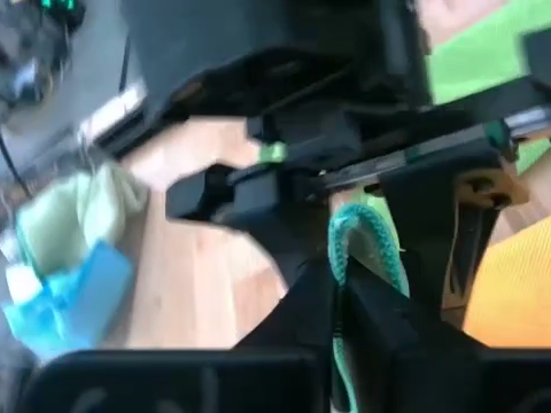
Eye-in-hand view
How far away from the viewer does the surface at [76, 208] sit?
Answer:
The depth is 48.7 cm.
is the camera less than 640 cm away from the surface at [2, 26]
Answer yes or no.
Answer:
Yes
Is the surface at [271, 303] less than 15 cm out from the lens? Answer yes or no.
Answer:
No
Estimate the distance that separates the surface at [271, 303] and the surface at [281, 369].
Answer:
Straight line: 29.8 cm.
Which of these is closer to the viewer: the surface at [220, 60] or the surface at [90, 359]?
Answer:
The surface at [90, 359].
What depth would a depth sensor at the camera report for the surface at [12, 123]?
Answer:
It's 382.4 cm away.
